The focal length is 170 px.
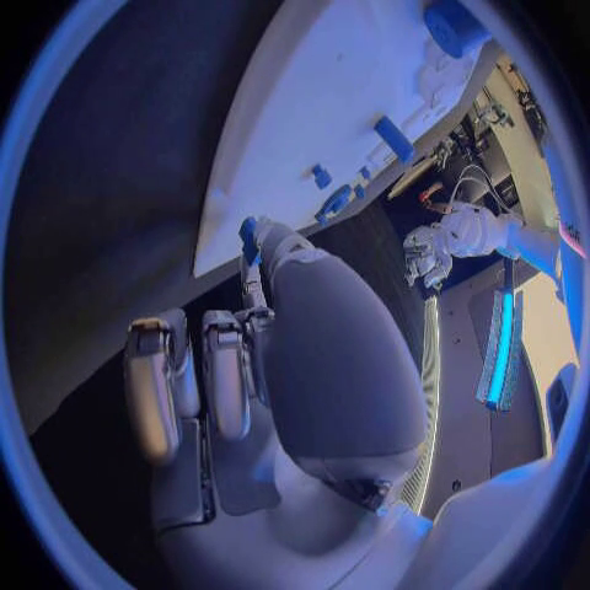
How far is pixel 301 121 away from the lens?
0.070 metres

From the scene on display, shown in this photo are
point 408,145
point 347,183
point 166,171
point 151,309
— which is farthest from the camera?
point 347,183

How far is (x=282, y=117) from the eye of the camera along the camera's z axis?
0.062 metres

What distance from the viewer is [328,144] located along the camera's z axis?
0.338 ft

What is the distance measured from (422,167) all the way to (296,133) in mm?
1801

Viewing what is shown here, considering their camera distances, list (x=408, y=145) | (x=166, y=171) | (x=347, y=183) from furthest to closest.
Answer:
(x=347, y=183), (x=408, y=145), (x=166, y=171)

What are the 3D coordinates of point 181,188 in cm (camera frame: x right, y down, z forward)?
(-6.6, -5.2, 8.0)

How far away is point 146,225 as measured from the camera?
0.078m

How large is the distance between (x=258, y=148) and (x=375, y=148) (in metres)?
0.194

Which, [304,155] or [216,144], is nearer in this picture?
[216,144]

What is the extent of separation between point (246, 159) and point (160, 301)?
0.566 feet

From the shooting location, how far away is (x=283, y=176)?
10.8 cm

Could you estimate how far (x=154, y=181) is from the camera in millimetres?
62

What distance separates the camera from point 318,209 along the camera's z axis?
280 millimetres

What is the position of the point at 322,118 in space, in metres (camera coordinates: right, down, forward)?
(0.019, -0.083, 0.075)

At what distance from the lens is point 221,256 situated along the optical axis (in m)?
0.181

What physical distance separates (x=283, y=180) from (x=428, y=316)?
2840 mm

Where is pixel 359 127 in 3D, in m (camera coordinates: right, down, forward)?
(0.056, -0.108, 0.100)

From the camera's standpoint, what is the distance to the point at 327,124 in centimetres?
8.2

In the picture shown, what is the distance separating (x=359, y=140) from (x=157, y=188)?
16.8 centimetres

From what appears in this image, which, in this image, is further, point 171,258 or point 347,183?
point 347,183

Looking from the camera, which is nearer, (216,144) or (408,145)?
(216,144)

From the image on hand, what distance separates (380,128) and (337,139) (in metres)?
0.048
